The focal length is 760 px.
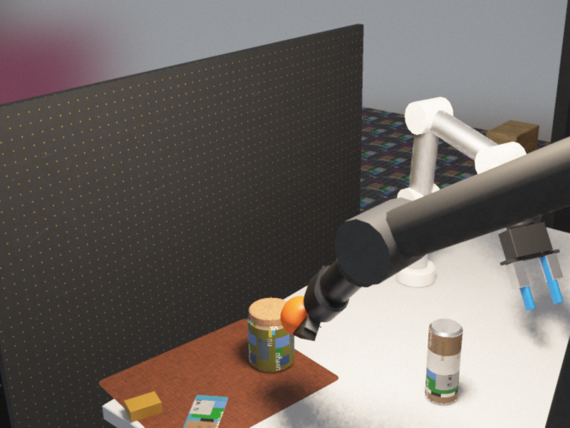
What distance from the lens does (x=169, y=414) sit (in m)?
1.23

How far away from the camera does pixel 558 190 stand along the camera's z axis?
2.587 feet

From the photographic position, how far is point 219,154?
175.1 cm

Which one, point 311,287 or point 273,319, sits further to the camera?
point 273,319

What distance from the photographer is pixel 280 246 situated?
2.01 m

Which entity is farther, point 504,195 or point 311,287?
point 311,287

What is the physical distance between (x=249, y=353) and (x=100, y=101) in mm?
558

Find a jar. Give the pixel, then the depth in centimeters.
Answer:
(268, 337), 129.5 centimeters

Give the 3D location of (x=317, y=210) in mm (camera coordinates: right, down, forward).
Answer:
(89, -9, 2102)

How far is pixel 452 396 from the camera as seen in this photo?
1.23 meters

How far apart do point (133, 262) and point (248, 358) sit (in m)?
0.40

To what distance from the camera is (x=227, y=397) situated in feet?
4.14

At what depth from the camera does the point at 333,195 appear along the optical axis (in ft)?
7.03

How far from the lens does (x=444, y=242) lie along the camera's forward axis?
35.85 inches

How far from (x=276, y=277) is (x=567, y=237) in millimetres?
737

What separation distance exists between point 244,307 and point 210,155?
440mm

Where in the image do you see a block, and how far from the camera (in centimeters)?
[142,406], 121.3 centimeters

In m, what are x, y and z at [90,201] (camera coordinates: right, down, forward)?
(-0.383, -0.025, 1.506)

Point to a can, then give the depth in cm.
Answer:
(443, 361), 120.2 cm
